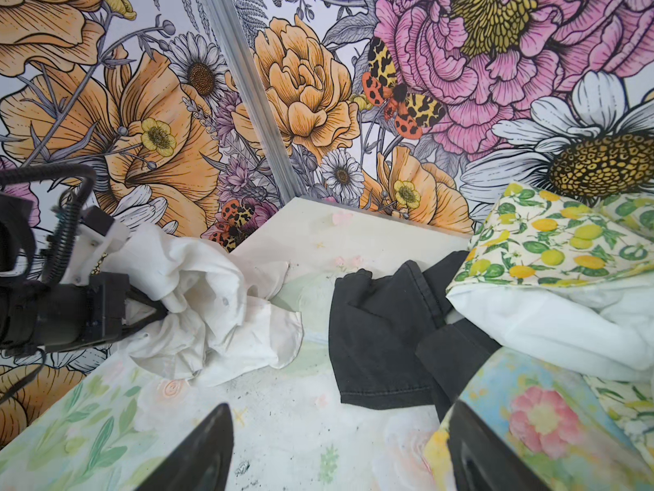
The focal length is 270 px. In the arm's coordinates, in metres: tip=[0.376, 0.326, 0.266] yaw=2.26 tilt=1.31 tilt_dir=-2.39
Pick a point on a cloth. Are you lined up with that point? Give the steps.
Cloth: at (219, 314)
Where the gripper would land if it went straight down: below the picture
Gap right in the picture: about -0.212 m
Gap up in the picture: about 0.203 m
Picture right, in the arm's axes = (cos(yaw), sin(yaw)) = (cos(2.26), sin(2.26)) = (-0.636, 0.772)
Picture up, in the arm's axes = (-sin(yaw), cos(yaw)) = (-0.772, -0.636)
Move = gap right * picture right + gap up * picture up = -0.212 * (-0.636, 0.772) + 0.203 * (-0.772, -0.636) = (-0.022, -0.293) m
New position = tip + move = (0.376, 0.326) + (-0.022, -0.293) = (0.354, 0.033) m
Length of the move = sqrt((-0.022)^2 + (-0.293)^2) = 0.294 m
Lined up (within 0.02 m)? 0.294 >= 0.02, so no
